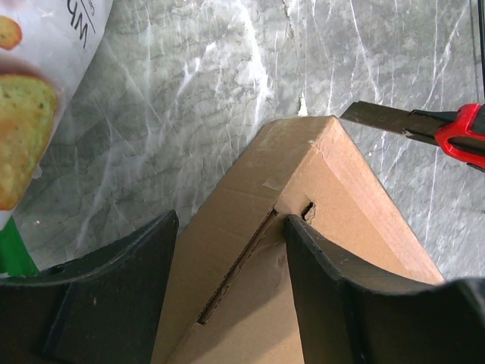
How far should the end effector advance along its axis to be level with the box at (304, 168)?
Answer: 1.8 cm
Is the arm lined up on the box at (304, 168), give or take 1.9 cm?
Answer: nope
